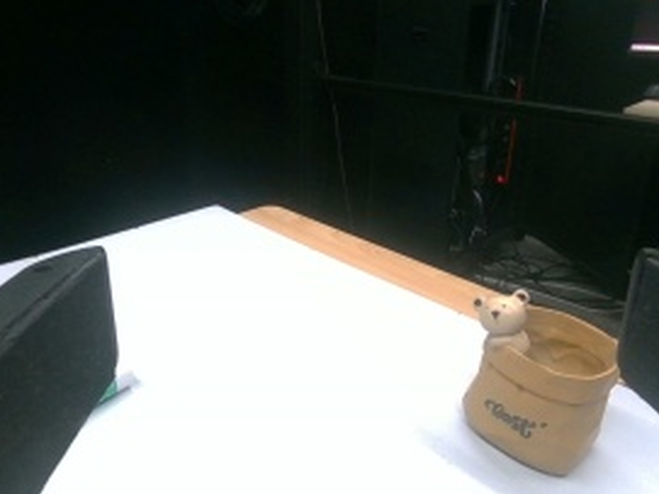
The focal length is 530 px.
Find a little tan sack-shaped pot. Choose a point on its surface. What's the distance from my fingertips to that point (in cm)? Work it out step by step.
Where the fingertips would meet: pixel (350, 262), depth ≈ 11.2 cm
Little tan sack-shaped pot: pixel (536, 395), depth ≈ 30.4 cm
Ahead = object depth − fingertip depth = 30.4 − 11.2 = 19.2 cm
Right of the fingertips ≈ 12.3 cm
Down from the fingertips ≈ 8.8 cm
Distance = √(ahead² + right² + down²) = √(19.2² + 12.3² + 8.8²) = 24.4 cm
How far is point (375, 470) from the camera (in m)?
0.32
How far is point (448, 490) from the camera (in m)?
0.31
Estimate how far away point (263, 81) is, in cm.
149.8
